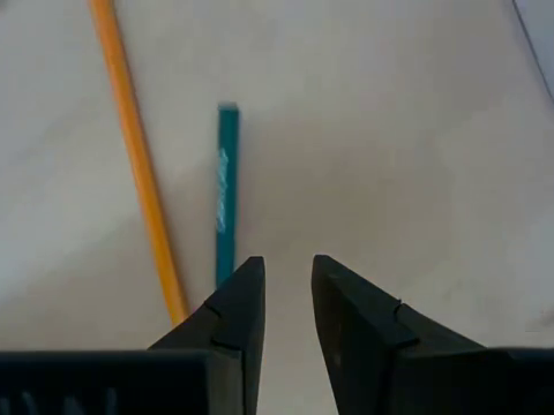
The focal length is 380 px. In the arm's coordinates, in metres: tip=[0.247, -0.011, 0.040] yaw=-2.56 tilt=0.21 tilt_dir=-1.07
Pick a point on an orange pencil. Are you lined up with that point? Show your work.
Orange pencil: pixel (139, 163)
Spot straight below the gripper: (273, 239)
Offset right in the picture ≈ -0.055 m
Offset up in the picture ≈ 0.033 m
Picture right, in the arm's axes = (cos(yaw), sin(yaw)) = (cos(-2.56), sin(-2.56)) = (-0.836, -0.549)
Picture up, in the arm's axes = (-sin(yaw), cos(yaw)) = (0.549, -0.836)
Move = offset right × picture right + offset up × picture up = -0.055 × (-0.836, -0.549) + 0.033 × (0.549, -0.836) = (0.064, 0.003) m
New position = tip + move = (0.247, -0.011) + (0.064, 0.003) = (0.311, -0.008) m
Length of the move = √(0.064² + 0.003²) = 0.064 m
Lined up (within 0.02 m)? 0.064 ≥ 0.02, so no
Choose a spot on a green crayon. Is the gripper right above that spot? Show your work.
Green crayon: pixel (226, 196)
Spot straight below the gripper: (273, 239)
Offset right in the picture ≈ -0.020 m
Offset up in the picture ≈ 0.019 m
Picture right, in the arm's axes = (cos(yaw), sin(yaw)) = (cos(-2.56), sin(-2.56)) = (-0.836, -0.549)
Picture up, in the arm's axes = (-sin(yaw), cos(yaw)) = (0.549, -0.836)
Move = offset right × picture right + offset up × picture up = -0.020 × (-0.836, -0.549) + 0.019 × (0.549, -0.836) = (0.027, -0.005) m
New position = tip + move = (0.247, -0.011) + (0.027, -0.005) = (0.274, -0.016) m
Length of the move = √(0.027² + (-0.005)²) = 0.027 m
Lined up (within 0.02 m)? 0.027 ≥ 0.02, so no
